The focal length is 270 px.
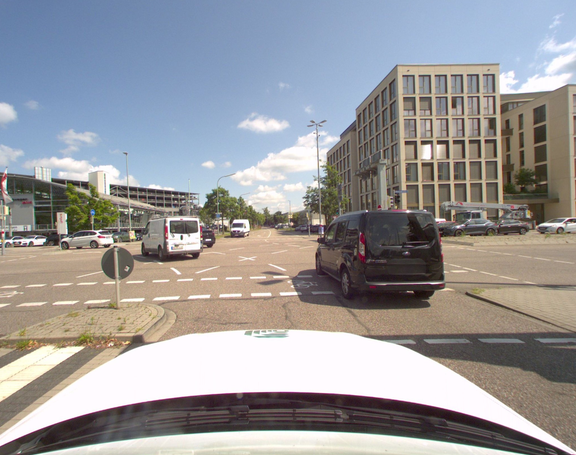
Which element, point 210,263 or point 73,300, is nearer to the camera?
point 73,300

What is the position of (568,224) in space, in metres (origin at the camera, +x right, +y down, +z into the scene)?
(25.33, -0.29, 27.43)

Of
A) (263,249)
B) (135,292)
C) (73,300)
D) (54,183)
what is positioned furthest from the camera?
(54,183)

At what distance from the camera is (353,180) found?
65.9m

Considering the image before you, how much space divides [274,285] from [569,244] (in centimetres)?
1789

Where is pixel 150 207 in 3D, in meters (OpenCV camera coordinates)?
(-36.07, -5.16, 67.80)

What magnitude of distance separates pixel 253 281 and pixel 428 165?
153 feet

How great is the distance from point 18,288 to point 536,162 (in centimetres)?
7284

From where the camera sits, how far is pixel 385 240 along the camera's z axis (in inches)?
187

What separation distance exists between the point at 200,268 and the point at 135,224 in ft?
198

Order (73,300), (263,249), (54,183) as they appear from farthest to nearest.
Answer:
(54,183) → (263,249) → (73,300)

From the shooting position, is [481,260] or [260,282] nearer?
[260,282]

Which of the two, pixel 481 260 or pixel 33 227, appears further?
pixel 33 227

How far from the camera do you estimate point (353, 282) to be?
547cm

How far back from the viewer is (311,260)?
11463 mm

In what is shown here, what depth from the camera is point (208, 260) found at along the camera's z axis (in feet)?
38.8

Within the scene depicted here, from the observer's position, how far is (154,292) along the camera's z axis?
6346 millimetres

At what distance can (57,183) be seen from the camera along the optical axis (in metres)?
43.4

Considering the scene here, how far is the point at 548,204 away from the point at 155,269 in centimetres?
6747

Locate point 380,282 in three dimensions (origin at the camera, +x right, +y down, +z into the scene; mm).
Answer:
(1577, 938, 4895)

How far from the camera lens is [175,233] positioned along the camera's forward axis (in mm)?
11394

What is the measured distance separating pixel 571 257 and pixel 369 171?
45.6 ft

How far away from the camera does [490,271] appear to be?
28.6 ft
